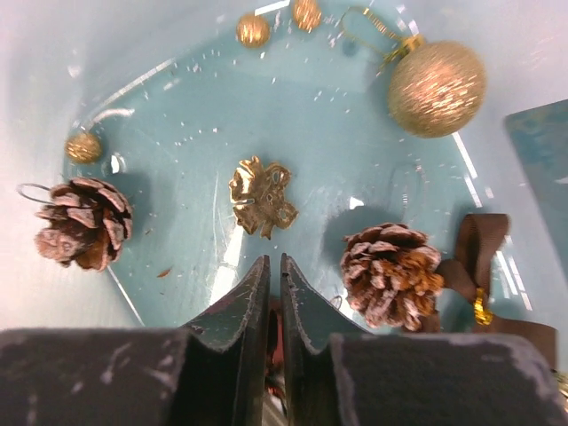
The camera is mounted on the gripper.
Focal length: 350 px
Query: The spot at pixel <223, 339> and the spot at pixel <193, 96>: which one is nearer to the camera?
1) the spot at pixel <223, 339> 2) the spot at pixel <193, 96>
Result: 1)
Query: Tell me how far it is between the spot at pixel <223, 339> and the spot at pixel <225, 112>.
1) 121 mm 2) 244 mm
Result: 1)
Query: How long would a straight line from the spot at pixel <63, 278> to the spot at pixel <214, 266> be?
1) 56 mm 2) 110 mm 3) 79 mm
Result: 3)
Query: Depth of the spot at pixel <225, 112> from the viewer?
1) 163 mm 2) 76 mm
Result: 1)
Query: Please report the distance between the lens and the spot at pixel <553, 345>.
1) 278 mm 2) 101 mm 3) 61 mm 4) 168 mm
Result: 4)
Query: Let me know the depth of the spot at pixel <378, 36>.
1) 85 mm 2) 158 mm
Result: 2)
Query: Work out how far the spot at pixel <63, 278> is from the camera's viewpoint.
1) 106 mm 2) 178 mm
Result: 2)
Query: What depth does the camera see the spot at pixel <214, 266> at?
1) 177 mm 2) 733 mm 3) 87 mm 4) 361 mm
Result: 1)
